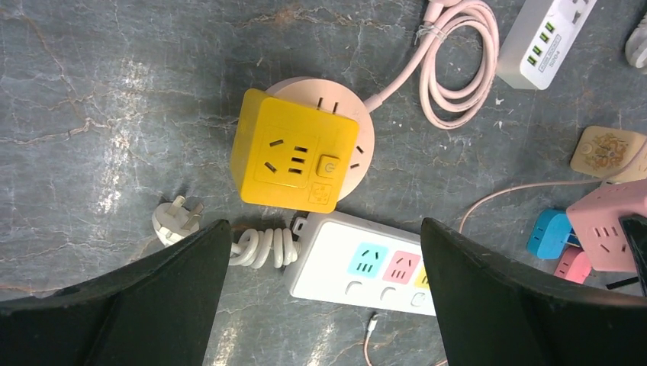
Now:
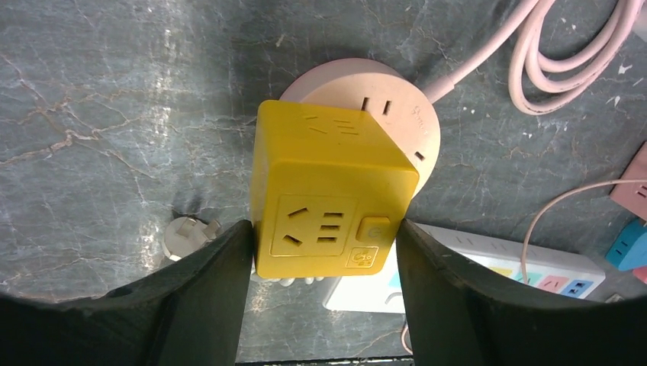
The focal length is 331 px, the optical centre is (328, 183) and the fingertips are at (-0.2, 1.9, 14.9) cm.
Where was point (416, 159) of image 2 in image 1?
[358, 151]
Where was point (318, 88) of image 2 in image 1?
[287, 86]
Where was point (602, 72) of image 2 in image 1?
[484, 101]
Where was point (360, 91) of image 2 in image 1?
[317, 92]
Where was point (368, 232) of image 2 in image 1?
[325, 167]
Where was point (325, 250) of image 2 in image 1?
[294, 181]
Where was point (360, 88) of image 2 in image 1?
[317, 90]
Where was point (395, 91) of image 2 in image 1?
[341, 95]
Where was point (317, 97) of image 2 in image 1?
[287, 93]
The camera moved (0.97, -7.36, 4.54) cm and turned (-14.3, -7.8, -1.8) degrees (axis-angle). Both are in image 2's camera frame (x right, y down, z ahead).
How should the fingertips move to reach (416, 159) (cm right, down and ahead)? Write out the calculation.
Match in image 1: (358, 151)
Lens distortion: small
With the camera's turn undone = (358, 151) rotated by (14.3, 7.8, 1.8) degrees = (410, 64)
Parallax in y = 64 - 159 = -95 px
Pixels from centre = 64 - 183 = -119 px
Depth = (focal length * move down - pixels from centre * move ahead) / parallax = (331 * (-7.36) - (-119) * 4.54) / (-95) = (-2436.16 - (-540.26)) / (-95) = -1895.9 / (-95) = 20.0 cm
Right of the camera = (x - centre x) * depth / focal length = (416 - 328) * 20.0 / 331 = 5.3 cm
Down from the camera = (y - centre y) * depth / focal length = (159 - 183) * 20.0 / 331 = -1.5 cm
Offset = (right, down, depth) - fingertips = (5.3, -1.5, 20.0) - (-0.2, 1.9, 14.9) = (5.5, -3.4, 5.1) cm
Would the fingertips close on that exact spot? no
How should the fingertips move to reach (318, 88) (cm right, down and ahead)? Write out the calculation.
Match in image 1: (287, 86)
Lens distortion: small
With the camera's turn undone = (287, 86) rotated by (14.3, 7.8, 1.8) degrees = (335, -13)
Parallax in y = -13 - 88 = -101 px
Pixels from centre = -13 - 183 = -196 px
Depth = (focal length * move down - pixels from centre * move ahead) / parallax = (331 * (-7.36) - (-196) * 4.54) / (-101) = (-2436.16 - (-889.84)) / (-101) = -1546.32 / (-101) = 15.3 cm
Right of the camera = (x - centre x) * depth / focal length = (318 - 328) * 15.3 / 331 = -0.5 cm
Down from the camera = (y - centre y) * depth / focal length = (88 - 183) * 15.3 / 331 = -4.4 cm
Offset = (right, down, depth) - fingertips = (-0.5, -4.4, 15.3) - (-0.2, 1.9, 14.9) = (-0.3, -6.3, 0.4) cm
Would the fingertips close on that exact spot? no
